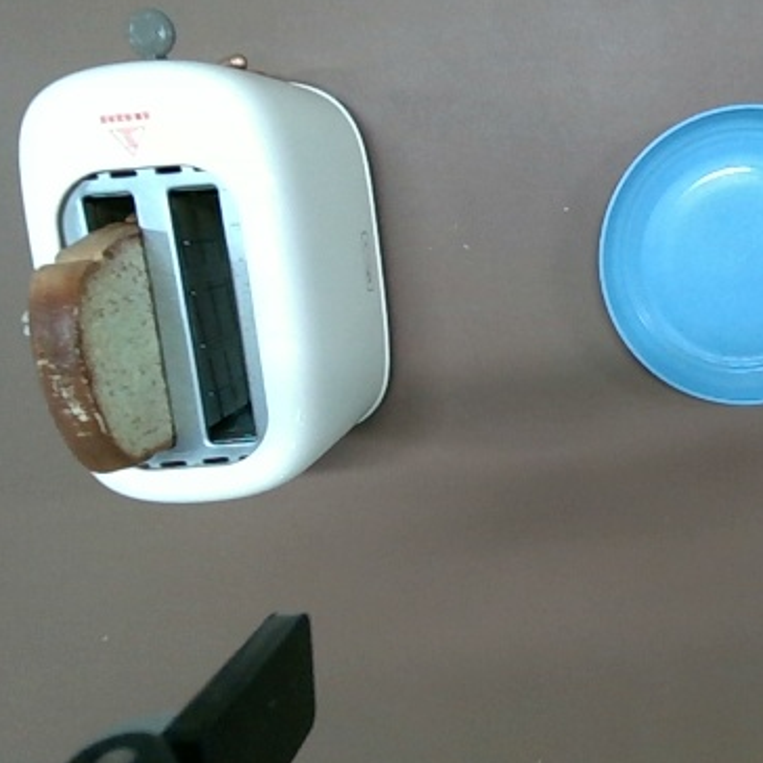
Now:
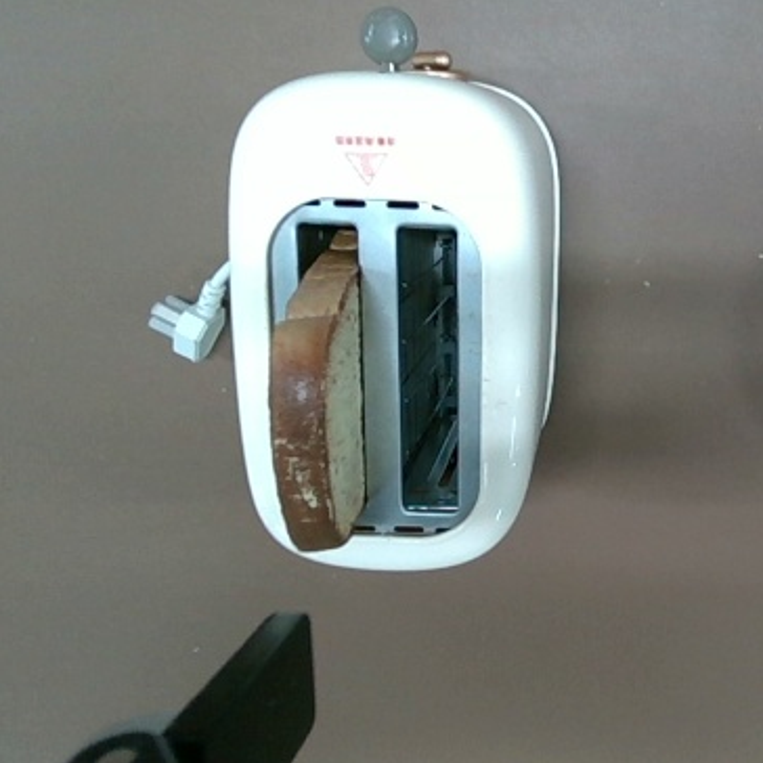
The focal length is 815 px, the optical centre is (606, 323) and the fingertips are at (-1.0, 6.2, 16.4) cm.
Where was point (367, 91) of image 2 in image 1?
[126, 76]
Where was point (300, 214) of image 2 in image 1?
[83, 188]
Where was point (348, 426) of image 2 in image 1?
[133, 362]
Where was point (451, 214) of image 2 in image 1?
[209, 173]
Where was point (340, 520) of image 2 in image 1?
[121, 438]
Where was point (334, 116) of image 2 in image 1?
[98, 99]
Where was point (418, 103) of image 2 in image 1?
[169, 81]
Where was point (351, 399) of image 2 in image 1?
[137, 340]
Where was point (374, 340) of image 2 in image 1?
[161, 293]
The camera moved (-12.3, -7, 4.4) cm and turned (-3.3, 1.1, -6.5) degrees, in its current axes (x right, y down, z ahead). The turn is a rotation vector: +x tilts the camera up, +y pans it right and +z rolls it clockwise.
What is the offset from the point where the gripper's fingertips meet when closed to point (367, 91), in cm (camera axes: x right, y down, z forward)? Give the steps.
In image 1: (126, 76)
Lens distortion: small
With the camera's turn undone = (126, 76) rotated by (3.3, -1.1, 6.5) degrees = (129, -35)
Disparity in x = 129 - 367 = -238 px
Pixels from centre = 129 - 606 = -477 px
Depth = (focal length · move right - pixels from centre · move ahead) / disparity = (815 · (-12.3) - (-477) · 4.4) / (-238) = (-10024.5 - (-2098.8)) / (-238) = -7925.7 / (-238) = 33.3 cm
Right of the camera = (x - centre x) · depth / focal length = (367 - 606) · 33.3 / 815 = -9.8 cm
Down from the camera = (y - centre y) · depth / focal length = (91 - 323) · 33.3 / 815 = -9.5 cm
Offset = (right, down, depth) - fingertips = (-9.8, -9.5, 33.3) - (-1.0, 6.2, 16.4) = (-8.8, -15.7, 16.9) cm
If I closed now, would that point be between the fingertips? no
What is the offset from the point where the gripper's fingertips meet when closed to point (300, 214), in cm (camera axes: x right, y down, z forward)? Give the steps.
In image 1: (83, 188)
Lens distortion: small
With the camera's turn undone = (83, 188) rotated by (3.3, -1.1, 6.5) degrees = (75, 76)
Disparity in x = 75 - 300 = -225 px
Pixels from centre = 75 - 606 = -531 px
Depth = (focal length · move right - pixels from centre · move ahead) / disparity = (815 · (-12.3) - (-531) · 4.4) / (-225) = (-10024.5 - (-2336.4)) / (-225) = -7688.1 / (-225) = 34.2 cm
Right of the camera = (x - centre x) · depth / focal length = (300 - 606) · 34.2 / 815 = -12.8 cm
Down from the camera = (y - centre y) · depth / focal length = (214 - 323) · 34.2 / 815 = -4.6 cm
Offset = (right, down, depth) - fingertips = (-12.8, -4.6, 34.2) - (-1.0, 6.2, 16.4) = (-11.8, -10.8, 17.8) cm
If I closed now, would that point be between the fingertips? no
